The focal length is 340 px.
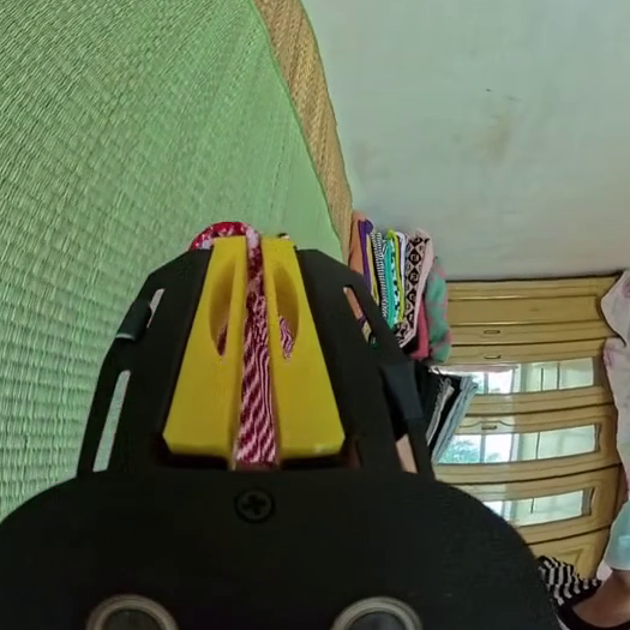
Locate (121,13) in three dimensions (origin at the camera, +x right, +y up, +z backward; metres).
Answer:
(-0.130, 0.209, -0.147)

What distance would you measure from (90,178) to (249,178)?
0.235 metres

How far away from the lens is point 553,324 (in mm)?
1899

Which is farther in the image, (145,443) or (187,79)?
(187,79)

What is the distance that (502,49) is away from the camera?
60.9 centimetres

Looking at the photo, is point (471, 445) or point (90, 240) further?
point (471, 445)

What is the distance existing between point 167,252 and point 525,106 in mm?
1068

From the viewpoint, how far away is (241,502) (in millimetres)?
54

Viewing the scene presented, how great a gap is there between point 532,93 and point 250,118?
2.893ft

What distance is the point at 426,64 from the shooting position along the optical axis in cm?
69.2

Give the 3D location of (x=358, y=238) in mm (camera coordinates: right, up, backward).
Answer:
(176, 298, -1321)

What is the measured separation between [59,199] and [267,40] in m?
0.421

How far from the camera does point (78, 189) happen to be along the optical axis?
15.4cm

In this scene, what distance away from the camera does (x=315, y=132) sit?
680 millimetres

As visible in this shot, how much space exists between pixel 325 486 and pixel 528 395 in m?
2.321

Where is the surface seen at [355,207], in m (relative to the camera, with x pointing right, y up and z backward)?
(0.182, 0.449, -1.388)

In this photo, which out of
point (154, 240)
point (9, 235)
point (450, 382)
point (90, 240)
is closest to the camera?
point (9, 235)

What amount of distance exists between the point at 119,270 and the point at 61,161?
0.082m

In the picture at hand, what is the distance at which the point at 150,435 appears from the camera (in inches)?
2.51

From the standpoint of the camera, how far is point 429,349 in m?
1.676

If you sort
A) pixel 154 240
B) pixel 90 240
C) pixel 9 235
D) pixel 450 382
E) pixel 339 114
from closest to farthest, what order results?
pixel 9 235 < pixel 90 240 < pixel 154 240 < pixel 339 114 < pixel 450 382

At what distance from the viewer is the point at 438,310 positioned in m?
1.653

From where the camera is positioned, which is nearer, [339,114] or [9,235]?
[9,235]
